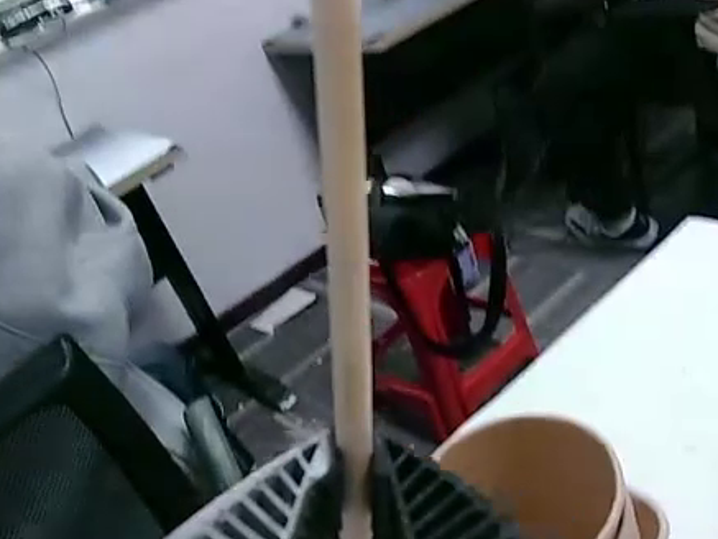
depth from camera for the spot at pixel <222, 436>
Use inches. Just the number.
34.9
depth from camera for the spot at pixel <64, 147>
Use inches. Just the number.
80.0
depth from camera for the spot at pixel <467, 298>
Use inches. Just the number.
61.9
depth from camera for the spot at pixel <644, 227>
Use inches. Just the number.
80.8
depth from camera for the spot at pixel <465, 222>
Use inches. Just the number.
58.4
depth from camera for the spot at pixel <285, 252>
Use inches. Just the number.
98.1
